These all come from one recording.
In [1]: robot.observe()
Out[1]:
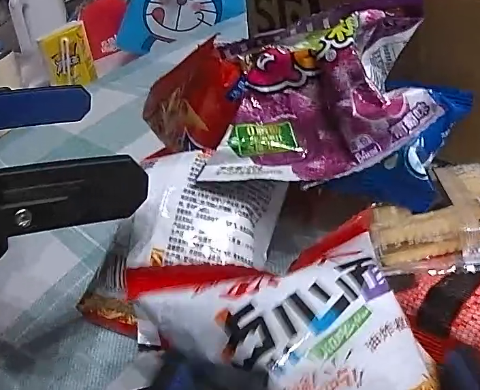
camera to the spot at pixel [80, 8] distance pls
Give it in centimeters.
It's roughly 89.5 cm from the lens.
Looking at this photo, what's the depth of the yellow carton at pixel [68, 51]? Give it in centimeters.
About 61.9 cm from the camera.
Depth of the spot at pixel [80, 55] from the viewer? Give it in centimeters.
Approximately 63.6 cm.
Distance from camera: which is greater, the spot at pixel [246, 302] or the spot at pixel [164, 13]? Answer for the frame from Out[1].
The spot at pixel [164, 13] is deeper.
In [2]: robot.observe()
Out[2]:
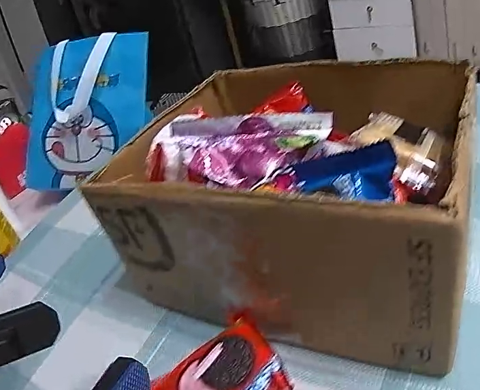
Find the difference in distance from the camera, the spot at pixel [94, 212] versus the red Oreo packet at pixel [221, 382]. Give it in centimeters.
Around 5.5 cm, I think.
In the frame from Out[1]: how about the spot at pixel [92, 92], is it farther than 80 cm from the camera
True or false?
false
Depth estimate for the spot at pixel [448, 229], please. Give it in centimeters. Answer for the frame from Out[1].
15.9 cm.
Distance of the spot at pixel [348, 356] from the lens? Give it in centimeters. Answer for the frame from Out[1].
Depth: 9.9 cm.
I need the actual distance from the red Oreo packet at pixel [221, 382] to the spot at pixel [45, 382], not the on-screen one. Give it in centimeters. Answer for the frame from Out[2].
16.7 cm
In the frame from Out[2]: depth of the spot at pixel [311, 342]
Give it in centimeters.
Approximately 22.0 cm.
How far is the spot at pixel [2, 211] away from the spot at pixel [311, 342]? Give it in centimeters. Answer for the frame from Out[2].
Looks like 61.3 cm.
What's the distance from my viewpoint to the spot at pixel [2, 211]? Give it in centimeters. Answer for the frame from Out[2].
About 63.3 cm.
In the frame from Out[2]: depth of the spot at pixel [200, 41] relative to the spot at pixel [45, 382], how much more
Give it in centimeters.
My estimate is 243.0 cm.
